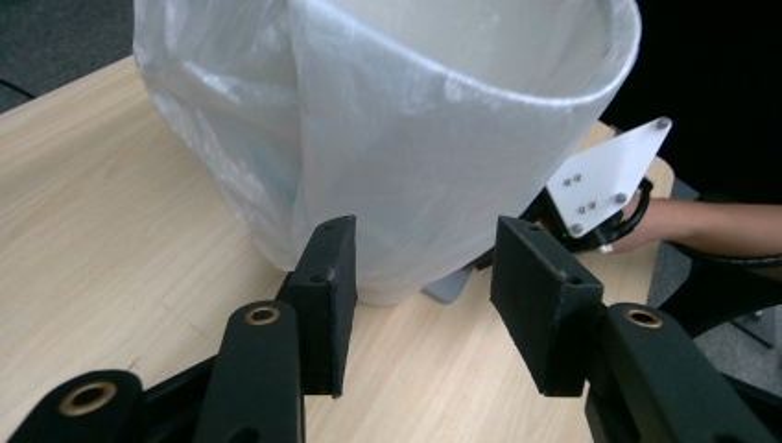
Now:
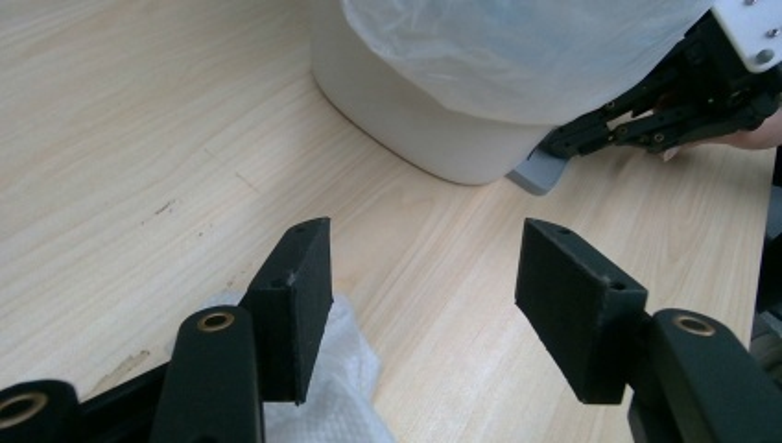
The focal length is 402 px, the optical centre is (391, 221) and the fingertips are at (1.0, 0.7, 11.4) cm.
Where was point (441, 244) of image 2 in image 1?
[361, 364]
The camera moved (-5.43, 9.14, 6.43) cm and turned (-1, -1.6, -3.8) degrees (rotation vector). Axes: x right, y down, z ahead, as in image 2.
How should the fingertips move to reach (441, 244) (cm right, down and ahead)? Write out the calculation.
Match in image 1: (361, 364)
Lens distortion: small
Corrected for the turn = (361, 364) rotated by (1, 1.6, 3.8) degrees = (363, 354)
Parallax in y = 354 - 244 = 110 px
Pixels from centre = 354 - 221 = 133 px
Depth = (focal length * move down - pixels from centre * move ahead) / parallax = (402 * 9.14 - 133 * 6.43) / 110 = (3674.28 - 855.19) / 110 = 2819.09 / 110 = 25.6 cm
Right of the camera = (x - centre x) * depth / focal length = (441 - 391) * 25.6 / 402 = 3.2 cm
Down from the camera = (y - centre y) * depth / focal length = (244 - 221) * 25.6 / 402 = 1.5 cm
Offset = (right, down, depth) - fingertips = (3.2, 1.5, 25.6) - (1.0, 0.7, 11.4) = (2.2, 0.8, 14.2) cm
Between the fingers? no
